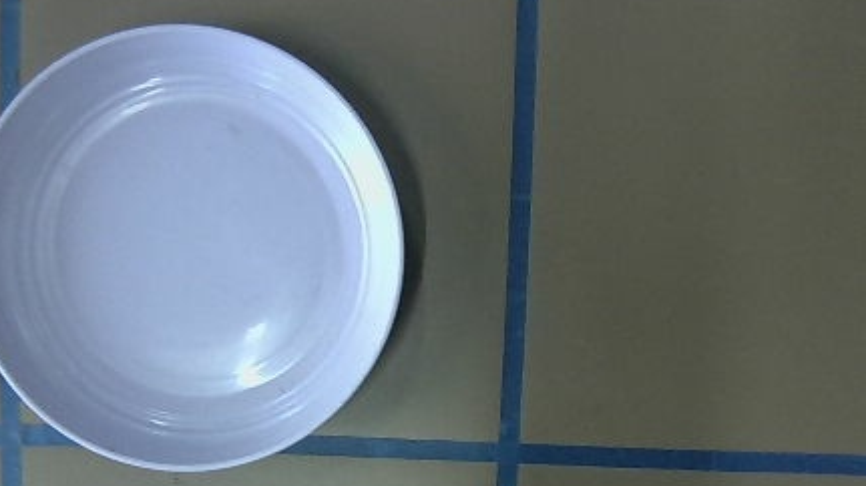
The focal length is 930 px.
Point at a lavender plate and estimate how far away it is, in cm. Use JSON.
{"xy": [185, 246], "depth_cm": 44.1}
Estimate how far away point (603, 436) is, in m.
0.448
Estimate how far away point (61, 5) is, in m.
0.436
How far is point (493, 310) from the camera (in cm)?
44.4
